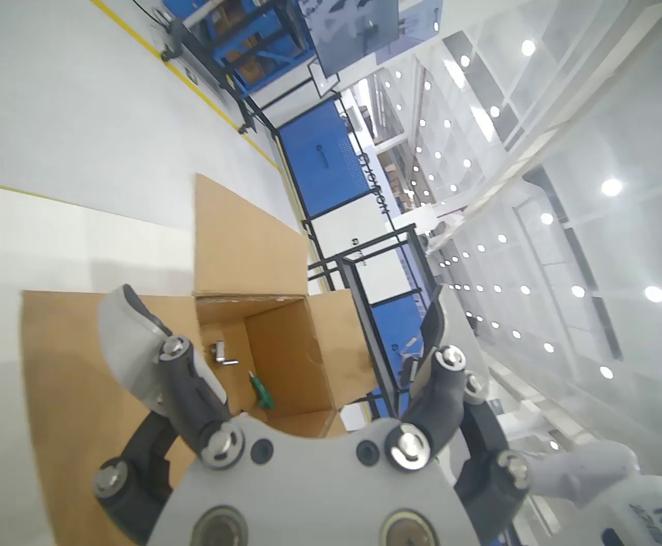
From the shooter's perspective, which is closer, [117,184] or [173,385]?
[173,385]

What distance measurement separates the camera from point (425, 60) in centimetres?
408.0

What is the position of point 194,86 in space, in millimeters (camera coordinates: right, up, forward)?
(-1007, 1579, 1958)

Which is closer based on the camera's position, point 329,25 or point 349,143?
point 329,25

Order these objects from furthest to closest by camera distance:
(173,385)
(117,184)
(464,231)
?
1. (464,231)
2. (117,184)
3. (173,385)

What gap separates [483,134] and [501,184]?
90.3cm

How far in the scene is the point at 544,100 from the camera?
3.096 meters

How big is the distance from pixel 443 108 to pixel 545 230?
280.7 centimetres

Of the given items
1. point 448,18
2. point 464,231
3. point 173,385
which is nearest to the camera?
point 173,385

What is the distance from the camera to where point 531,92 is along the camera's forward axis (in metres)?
3.219

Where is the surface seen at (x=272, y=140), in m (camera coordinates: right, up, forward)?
(-0.613, 1.925, 3.434)

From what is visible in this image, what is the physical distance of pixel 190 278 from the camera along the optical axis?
1.446 ft

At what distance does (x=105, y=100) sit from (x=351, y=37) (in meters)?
2.182

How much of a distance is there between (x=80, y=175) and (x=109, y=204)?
0.137m

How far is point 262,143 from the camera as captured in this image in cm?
300.0

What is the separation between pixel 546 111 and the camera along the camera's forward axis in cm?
311.5

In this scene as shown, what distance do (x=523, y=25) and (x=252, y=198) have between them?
4220mm

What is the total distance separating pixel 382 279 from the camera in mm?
3082

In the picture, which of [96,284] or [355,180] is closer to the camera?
[96,284]

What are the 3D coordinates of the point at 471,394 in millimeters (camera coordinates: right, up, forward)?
(51, -38, 78)

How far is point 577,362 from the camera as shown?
401.4cm

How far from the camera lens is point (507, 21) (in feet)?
9.669

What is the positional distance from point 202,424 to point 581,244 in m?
5.311
